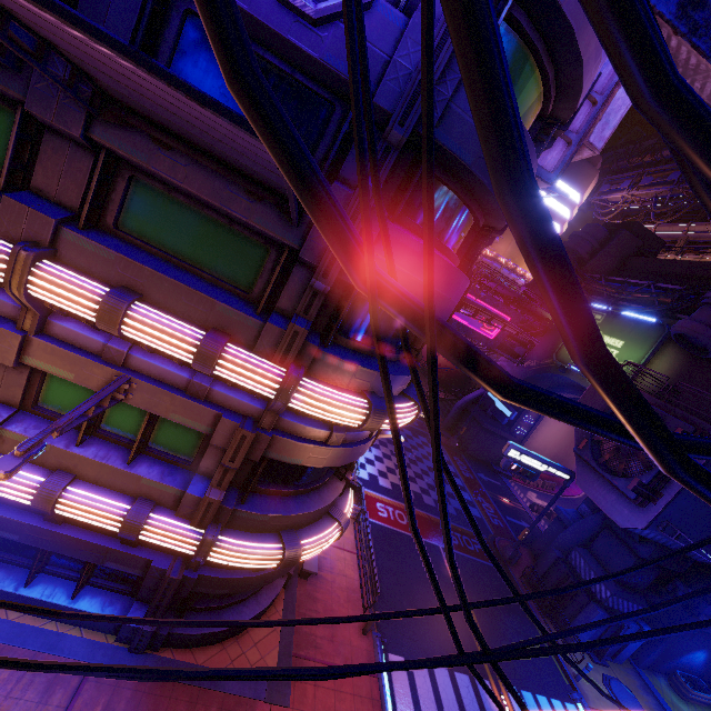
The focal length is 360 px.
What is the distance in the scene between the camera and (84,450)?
8227mm

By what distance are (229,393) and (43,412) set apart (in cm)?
436

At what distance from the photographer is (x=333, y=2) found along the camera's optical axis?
559 centimetres

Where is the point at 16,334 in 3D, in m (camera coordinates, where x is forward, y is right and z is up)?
(7.03, -6.71, 0.41)

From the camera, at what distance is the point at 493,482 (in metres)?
34.6

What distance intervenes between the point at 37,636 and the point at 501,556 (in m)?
23.6

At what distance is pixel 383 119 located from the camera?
6641mm

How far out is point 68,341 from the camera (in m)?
7.57

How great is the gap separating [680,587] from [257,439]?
26699 millimetres

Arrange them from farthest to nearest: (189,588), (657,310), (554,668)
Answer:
(657,310), (554,668), (189,588)

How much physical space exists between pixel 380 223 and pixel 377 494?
76.7 feet

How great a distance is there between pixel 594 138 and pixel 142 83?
11.7m

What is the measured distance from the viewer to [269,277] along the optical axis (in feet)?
25.5

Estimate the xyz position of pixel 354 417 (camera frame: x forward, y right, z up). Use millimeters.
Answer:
(8125, -13, -1409)

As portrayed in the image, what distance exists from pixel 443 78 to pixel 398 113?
3.40 ft

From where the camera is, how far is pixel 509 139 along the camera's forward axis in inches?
43.0

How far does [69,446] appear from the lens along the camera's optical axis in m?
8.13

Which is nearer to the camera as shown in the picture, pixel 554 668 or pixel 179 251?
pixel 179 251

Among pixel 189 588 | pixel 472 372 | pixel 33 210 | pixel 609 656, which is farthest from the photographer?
pixel 609 656

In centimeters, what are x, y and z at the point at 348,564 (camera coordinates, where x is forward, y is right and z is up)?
(1631, -33, -961)

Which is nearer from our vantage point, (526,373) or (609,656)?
(609,656)

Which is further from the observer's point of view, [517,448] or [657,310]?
[657,310]

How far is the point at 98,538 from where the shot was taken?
904 cm
